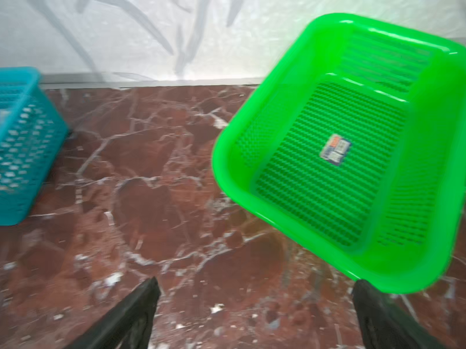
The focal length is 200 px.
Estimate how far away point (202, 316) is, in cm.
25.8
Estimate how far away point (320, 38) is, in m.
0.359
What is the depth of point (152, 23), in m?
0.382
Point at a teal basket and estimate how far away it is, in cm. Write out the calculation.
Location: (24, 128)
Opposite edges: (24, 67), (24, 218)
Apparent size = 218 - 67 = 151 px
Actual size ≈ 23.7 cm
Depth = focal length · actual size / apparent size = 200 · 23.7 / 151 = 31.4 cm
